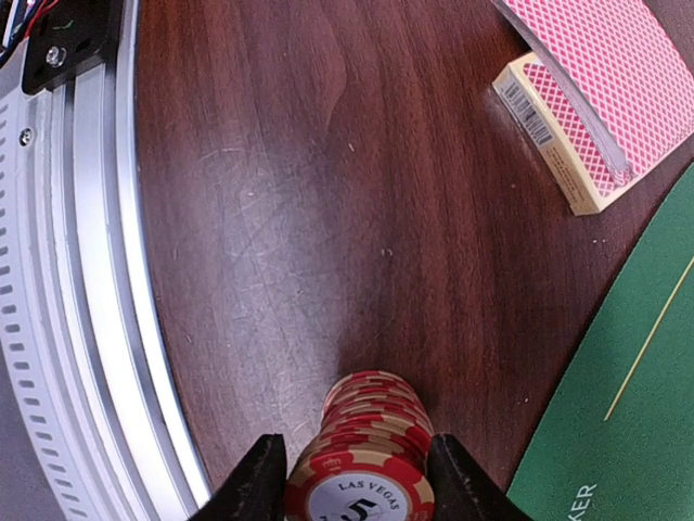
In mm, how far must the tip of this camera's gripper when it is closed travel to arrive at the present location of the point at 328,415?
26

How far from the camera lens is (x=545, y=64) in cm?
10.9

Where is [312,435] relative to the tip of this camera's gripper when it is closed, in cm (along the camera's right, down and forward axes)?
(-1.8, 1.9, 4.9)

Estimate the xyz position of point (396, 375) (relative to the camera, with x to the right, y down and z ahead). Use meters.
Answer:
(0.017, 0.046, 0.138)

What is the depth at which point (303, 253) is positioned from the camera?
0.455ft

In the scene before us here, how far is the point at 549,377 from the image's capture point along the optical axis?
135mm

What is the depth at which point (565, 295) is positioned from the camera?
134 mm

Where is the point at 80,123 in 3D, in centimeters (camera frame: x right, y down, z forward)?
(-13.7, -6.8, 14.1)

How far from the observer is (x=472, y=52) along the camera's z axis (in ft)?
0.44

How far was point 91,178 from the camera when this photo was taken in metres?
0.14

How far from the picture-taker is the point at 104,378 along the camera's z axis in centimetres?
14.5

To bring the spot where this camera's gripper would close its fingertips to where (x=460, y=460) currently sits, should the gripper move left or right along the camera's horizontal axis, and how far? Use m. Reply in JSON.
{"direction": "right", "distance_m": 0.024}

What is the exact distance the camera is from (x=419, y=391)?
13.8 centimetres

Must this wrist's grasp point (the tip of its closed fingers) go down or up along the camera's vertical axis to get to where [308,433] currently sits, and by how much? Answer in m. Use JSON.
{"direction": "down", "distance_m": 0.018}

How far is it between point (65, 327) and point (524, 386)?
21.7 cm

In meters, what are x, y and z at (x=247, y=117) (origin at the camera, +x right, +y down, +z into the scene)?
(-0.042, -0.057, 0.138)

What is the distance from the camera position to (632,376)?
13.1 cm

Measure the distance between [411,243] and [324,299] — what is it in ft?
0.13

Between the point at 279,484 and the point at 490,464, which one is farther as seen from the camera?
the point at 490,464

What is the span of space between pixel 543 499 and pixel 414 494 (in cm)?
11.5

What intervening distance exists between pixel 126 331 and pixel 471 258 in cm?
15.2

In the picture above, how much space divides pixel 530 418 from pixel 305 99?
0.536 feet

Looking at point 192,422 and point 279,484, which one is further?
point 192,422

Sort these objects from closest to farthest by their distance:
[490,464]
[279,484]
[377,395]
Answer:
[279,484] < [377,395] < [490,464]

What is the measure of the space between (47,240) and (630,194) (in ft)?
0.92

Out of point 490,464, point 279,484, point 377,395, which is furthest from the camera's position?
point 490,464

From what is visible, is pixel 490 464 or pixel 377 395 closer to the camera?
pixel 377 395
